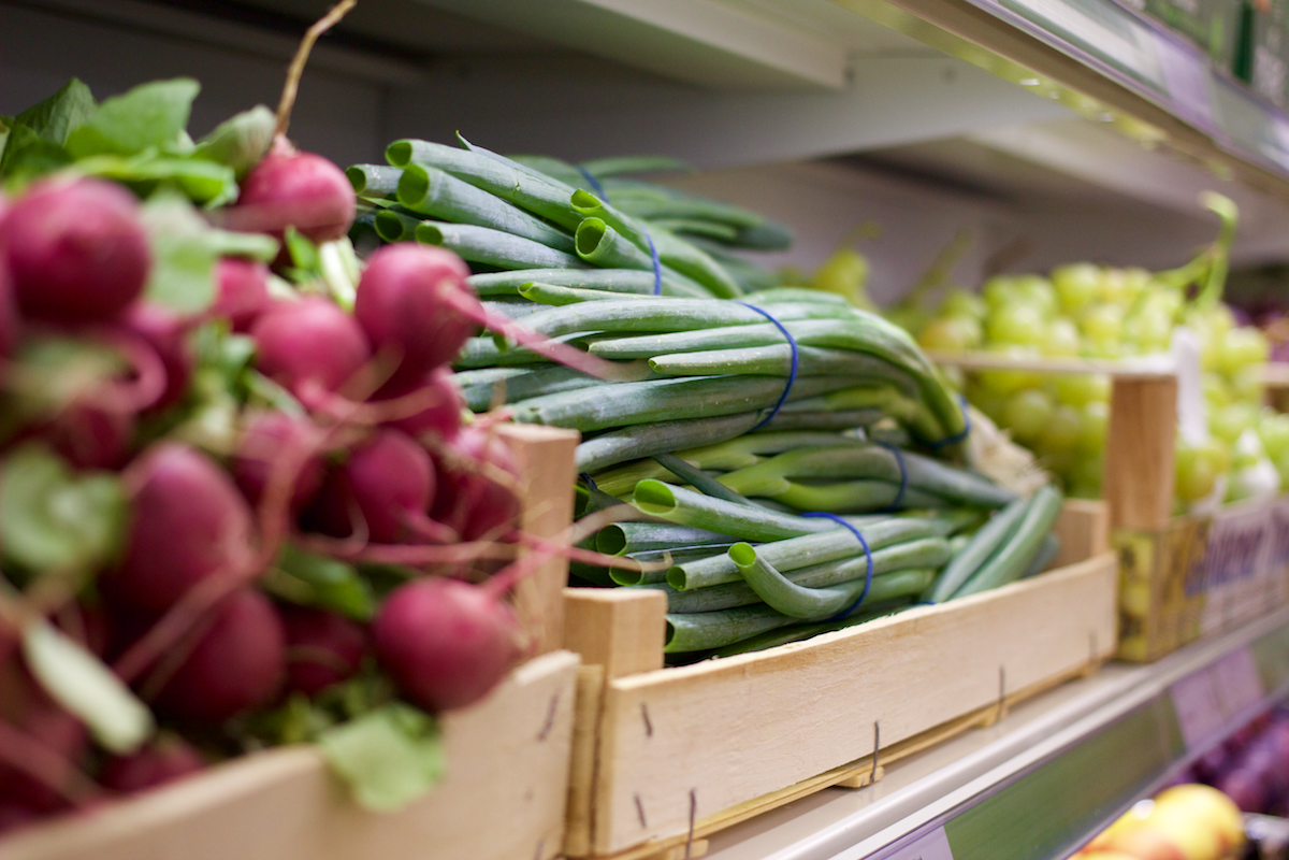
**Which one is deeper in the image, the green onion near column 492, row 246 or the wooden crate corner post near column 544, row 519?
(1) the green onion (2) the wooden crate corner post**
(1)

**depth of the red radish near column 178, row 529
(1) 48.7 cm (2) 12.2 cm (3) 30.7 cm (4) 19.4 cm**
(3)

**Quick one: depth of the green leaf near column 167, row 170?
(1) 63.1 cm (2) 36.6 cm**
(2)

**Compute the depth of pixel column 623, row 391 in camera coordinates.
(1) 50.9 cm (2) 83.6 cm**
(1)

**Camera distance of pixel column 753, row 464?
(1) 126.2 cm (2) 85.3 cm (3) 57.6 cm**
(3)

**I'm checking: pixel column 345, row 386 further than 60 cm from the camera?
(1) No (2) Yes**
(1)

